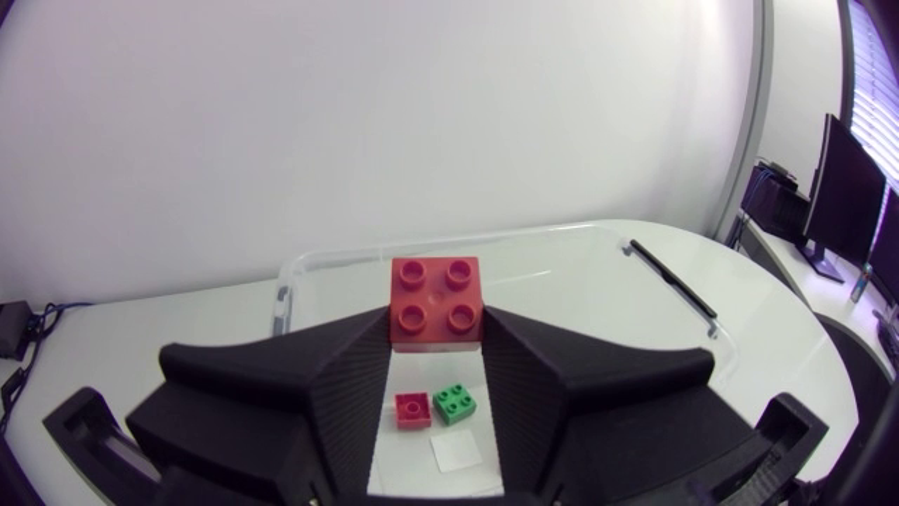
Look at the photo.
### Along the camera's axes, how far is it from the small red brick located at x=415, y=408 to the green brick located at x=455, y=402 in each of left/right, up/down and forward/back? I need it in cm.
Right 3.9 centimetres, up 0.4 centimetres, forward 0.4 centimetres.

### Hey, how would you shift the green brick located at x=455, y=402 so it ends up where the red four-stud brick located at x=437, y=301 is? Use the camera's left/right, up/down and forward/back. I need it in cm.
Left 1.8 centimetres, up 14.1 centimetres, back 16.7 centimetres.

### Is a gripper opening of 1 centimetre too small to fit around the red four-stud brick located at x=437, y=301? (yes/no)
Yes.

